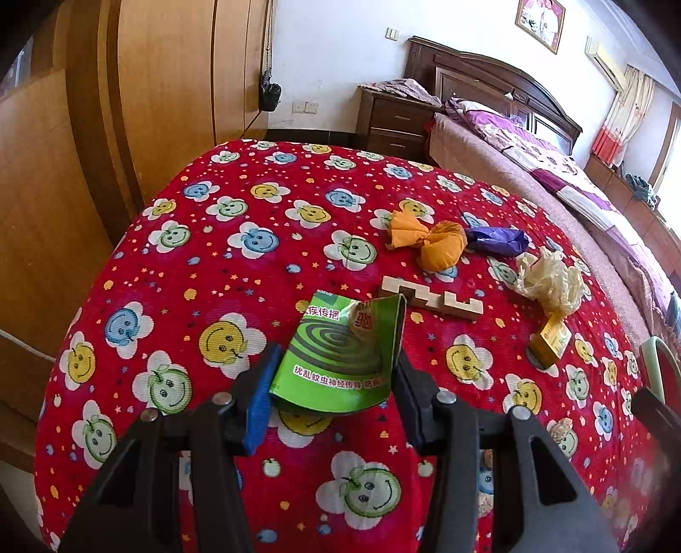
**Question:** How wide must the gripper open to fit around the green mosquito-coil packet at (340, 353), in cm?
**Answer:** 4.4 cm

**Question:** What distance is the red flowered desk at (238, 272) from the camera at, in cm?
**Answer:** 16.9 cm

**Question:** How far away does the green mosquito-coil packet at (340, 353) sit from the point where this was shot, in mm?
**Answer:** 108 mm

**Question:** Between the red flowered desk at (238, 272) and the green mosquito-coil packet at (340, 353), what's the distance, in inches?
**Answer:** 3.9 in

